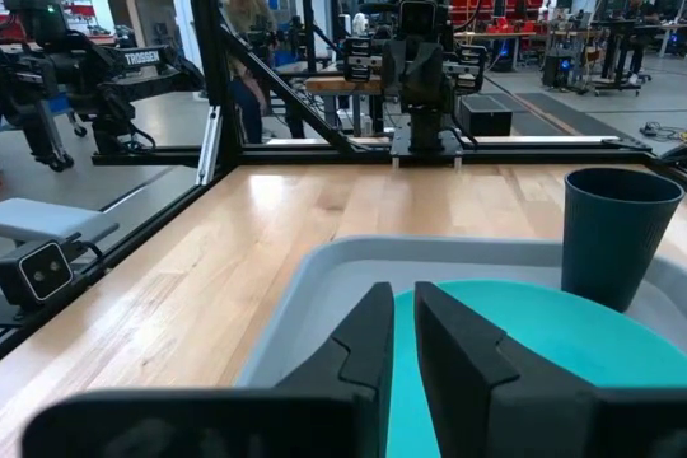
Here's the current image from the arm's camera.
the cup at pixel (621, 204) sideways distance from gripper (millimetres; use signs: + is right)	167
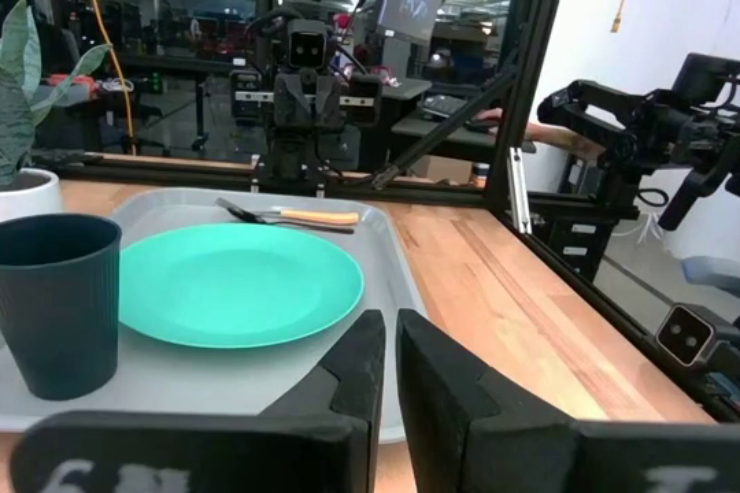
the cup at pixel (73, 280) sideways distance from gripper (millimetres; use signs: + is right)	-169
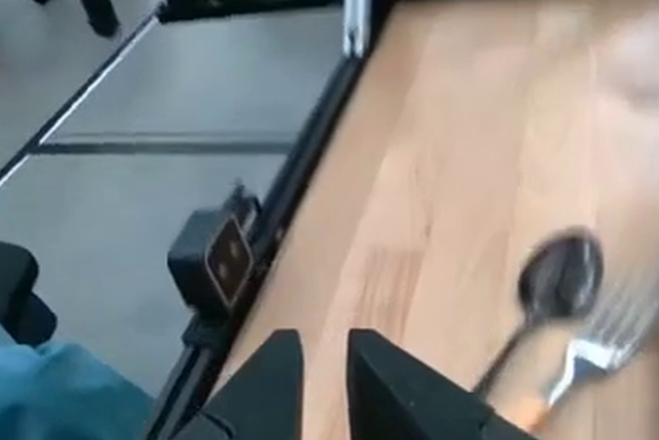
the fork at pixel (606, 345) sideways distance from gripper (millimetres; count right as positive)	157
